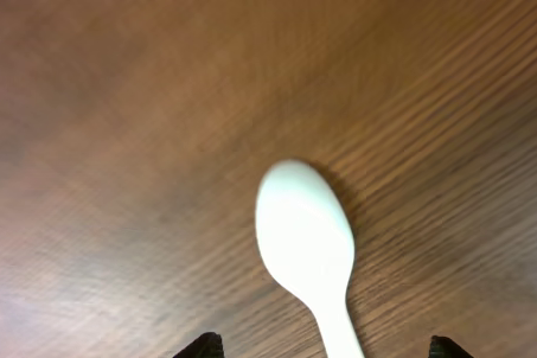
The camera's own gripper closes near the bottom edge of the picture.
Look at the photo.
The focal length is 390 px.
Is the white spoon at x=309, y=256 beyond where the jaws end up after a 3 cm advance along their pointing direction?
yes
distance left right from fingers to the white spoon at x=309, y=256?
Close to 0.6 cm to the left.
